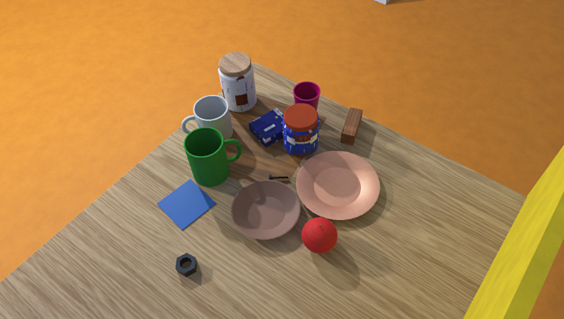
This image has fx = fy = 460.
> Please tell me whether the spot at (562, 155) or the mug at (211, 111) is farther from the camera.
the mug at (211, 111)
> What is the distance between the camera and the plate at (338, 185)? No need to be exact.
1.04 meters
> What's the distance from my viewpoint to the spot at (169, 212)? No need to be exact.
1.01 meters
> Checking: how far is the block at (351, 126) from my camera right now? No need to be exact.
1.10 meters
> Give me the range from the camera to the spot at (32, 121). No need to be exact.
2.21 meters
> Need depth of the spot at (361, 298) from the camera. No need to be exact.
0.88 meters
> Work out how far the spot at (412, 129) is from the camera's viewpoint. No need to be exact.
2.09 meters
